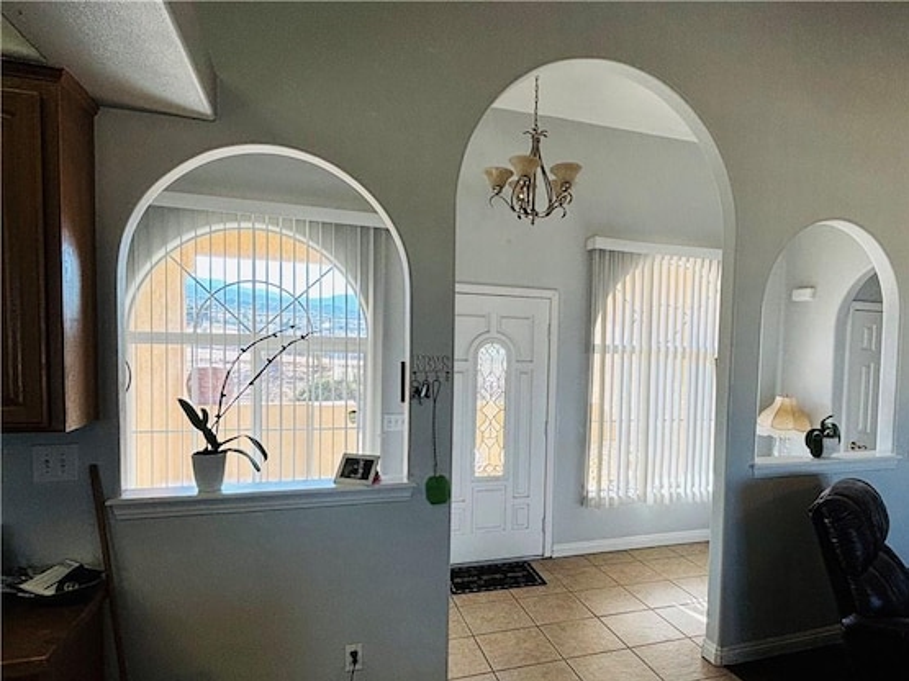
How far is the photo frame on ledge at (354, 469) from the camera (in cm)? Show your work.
Endpoints: (334, 477), (379, 477)
Actual size ≈ 18.3 cm
Size in pixels = 379 − 334 = 45 px
Focal length ≈ 600 px
Distance = focal length × actual size / size in pixels = 600 × 18.3 / 45 = 244.0 cm
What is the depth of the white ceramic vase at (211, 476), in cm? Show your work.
Endpoints: (209, 451), (209, 495)
Actual size ≈ 16.1 cm
Size in pixels = 495 − 451 = 44 px
Distance = focal length × actual size / size in pixels = 600 × 16.1 / 44 = 219.5 cm
